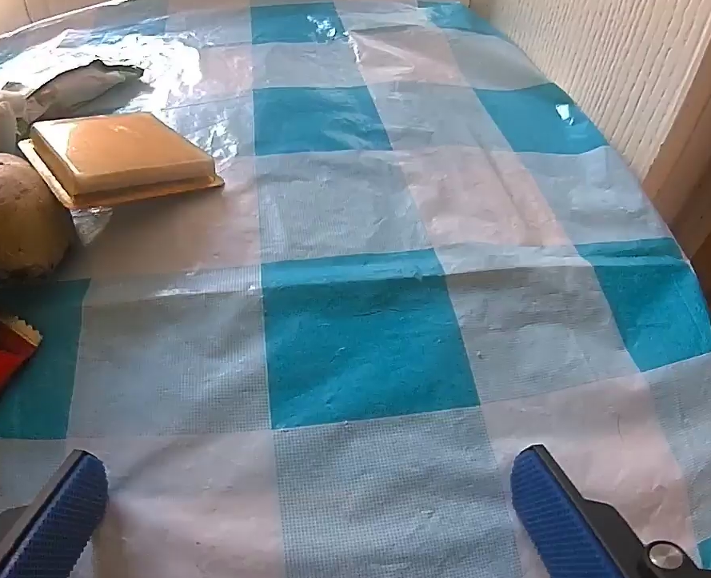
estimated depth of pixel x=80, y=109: 202 millimeters
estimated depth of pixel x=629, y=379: 128 millimeters
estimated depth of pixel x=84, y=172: 136 millimeters
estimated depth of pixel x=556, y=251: 158 millimeters
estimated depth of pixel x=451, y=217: 164 millimeters
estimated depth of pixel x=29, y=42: 257 millimeters
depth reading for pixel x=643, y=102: 199 millimeters
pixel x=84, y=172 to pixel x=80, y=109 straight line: 97 millimeters
